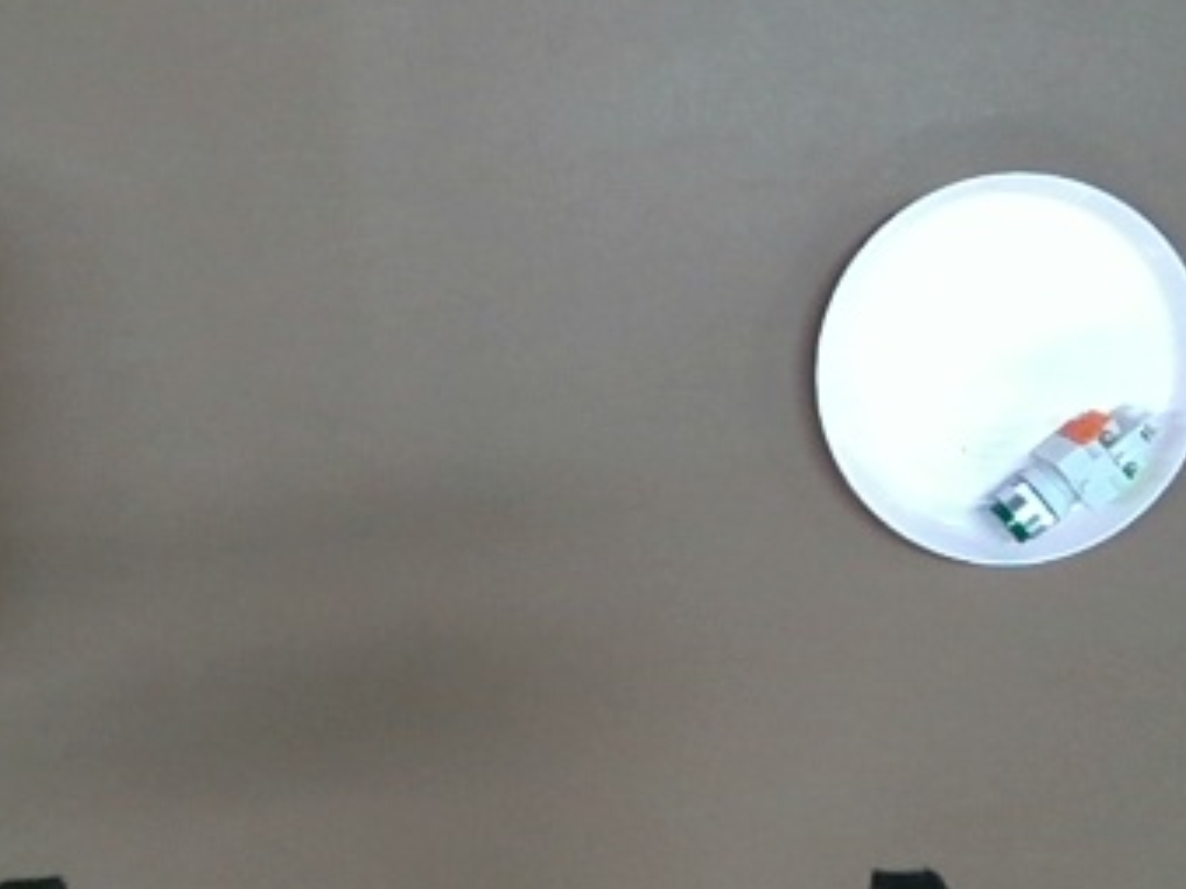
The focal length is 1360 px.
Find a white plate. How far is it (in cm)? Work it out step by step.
Position in the image: (1016, 306)
Opposite edges: (1012, 176), (1012, 565)
Apparent size = 565 − 176 = 389 px
Actual size ≈ 18.3 cm
Distance = focal length × actual size ÷ apparent size = 1360 × 18.3 ÷ 389 = 64.0 cm
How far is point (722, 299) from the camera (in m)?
0.649
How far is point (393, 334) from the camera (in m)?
0.654
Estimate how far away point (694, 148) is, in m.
0.641
